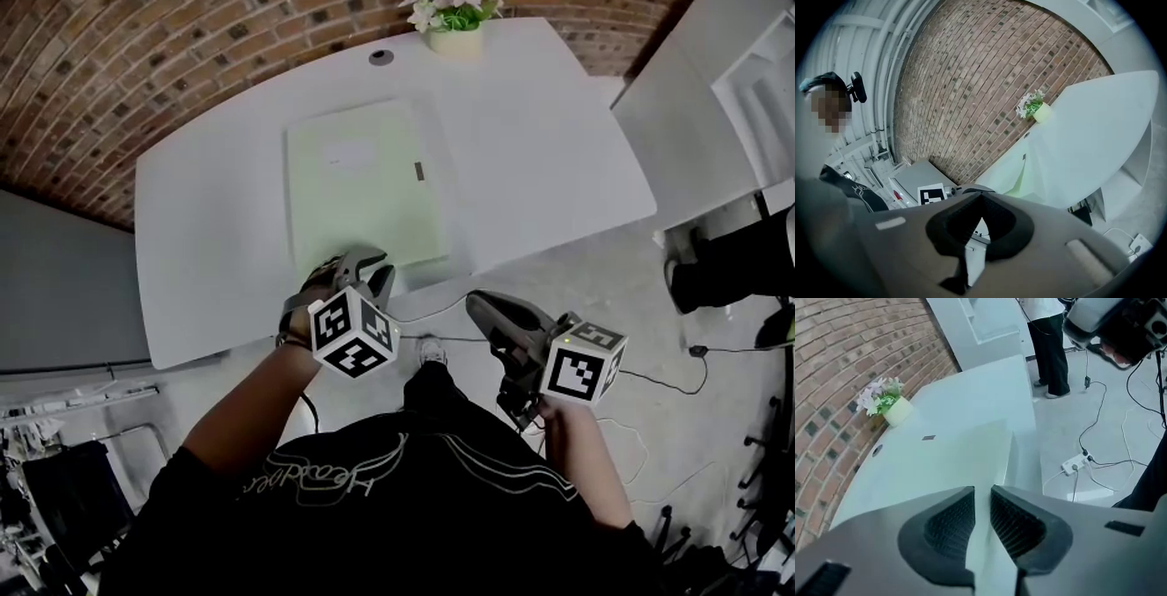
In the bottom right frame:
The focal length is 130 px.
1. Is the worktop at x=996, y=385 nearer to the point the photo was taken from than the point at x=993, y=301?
Yes.
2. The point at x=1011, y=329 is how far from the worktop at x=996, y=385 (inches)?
39.9 inches.
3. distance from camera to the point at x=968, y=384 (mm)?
472 millimetres.
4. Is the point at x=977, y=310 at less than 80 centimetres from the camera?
No.
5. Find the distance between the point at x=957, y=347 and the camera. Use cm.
94.1 centimetres.
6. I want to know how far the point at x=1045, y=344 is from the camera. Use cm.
86.8 centimetres.
